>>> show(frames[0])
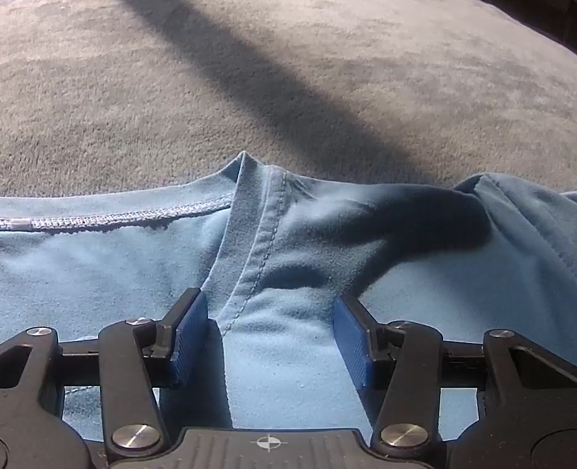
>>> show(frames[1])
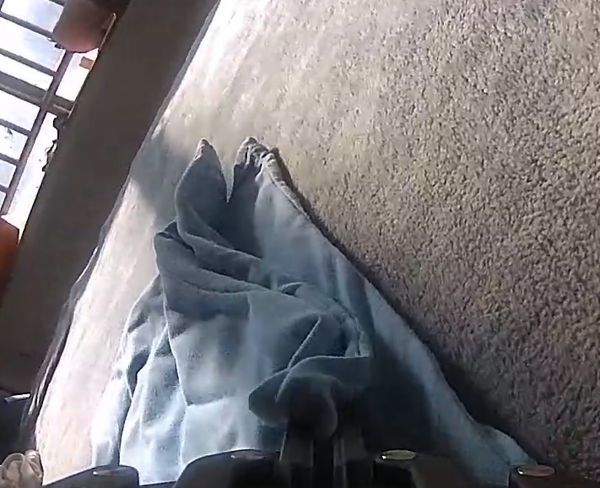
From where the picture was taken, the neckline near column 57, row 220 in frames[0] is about 0.180 m away.
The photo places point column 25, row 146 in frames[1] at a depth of 2.237 m.
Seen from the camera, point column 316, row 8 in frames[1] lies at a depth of 0.380 m.
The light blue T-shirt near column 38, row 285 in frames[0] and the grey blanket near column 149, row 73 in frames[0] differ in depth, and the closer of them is the light blue T-shirt.
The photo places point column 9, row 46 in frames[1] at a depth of 2.062 m.
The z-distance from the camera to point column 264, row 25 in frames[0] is 0.409 m.
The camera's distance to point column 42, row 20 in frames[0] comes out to 0.393 m.
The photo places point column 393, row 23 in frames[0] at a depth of 0.472 m.
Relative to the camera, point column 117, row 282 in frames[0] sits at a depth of 0.161 m.
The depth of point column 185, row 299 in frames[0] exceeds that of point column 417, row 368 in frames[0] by 0.046 m.
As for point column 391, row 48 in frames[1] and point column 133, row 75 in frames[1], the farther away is point column 133, row 75 in frames[1].
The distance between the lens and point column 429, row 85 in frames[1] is 0.214 m.
